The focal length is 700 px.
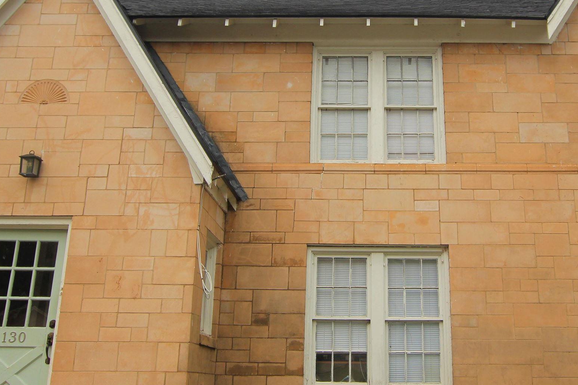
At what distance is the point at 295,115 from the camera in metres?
10.3

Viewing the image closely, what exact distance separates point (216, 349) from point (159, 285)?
5.35 feet

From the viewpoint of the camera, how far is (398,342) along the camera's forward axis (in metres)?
9.35

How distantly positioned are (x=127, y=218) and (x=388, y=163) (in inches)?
144

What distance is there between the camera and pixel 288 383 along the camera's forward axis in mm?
9266

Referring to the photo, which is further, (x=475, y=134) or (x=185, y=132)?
(x=475, y=134)

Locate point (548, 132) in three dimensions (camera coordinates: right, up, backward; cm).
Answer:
(375, 86, -978)

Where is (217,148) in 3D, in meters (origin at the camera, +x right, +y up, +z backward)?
(-0.97, 0.62, -9.86)

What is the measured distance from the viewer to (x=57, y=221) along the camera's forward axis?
28.9 ft

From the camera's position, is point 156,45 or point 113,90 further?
point 156,45

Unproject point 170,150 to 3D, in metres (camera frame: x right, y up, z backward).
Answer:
(-1.39, 0.52, -8.60)

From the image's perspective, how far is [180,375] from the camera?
26.1 feet

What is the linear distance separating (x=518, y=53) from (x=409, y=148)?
7.33 ft

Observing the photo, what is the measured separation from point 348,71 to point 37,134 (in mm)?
4418

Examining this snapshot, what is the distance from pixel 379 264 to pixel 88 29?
16.1ft

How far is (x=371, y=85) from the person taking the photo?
34.1 ft

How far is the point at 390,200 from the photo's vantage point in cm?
973

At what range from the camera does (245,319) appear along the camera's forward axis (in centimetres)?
951

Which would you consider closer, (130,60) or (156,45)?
(130,60)

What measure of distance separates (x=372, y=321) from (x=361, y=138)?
2.64m

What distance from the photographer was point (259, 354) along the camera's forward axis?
9.38 meters
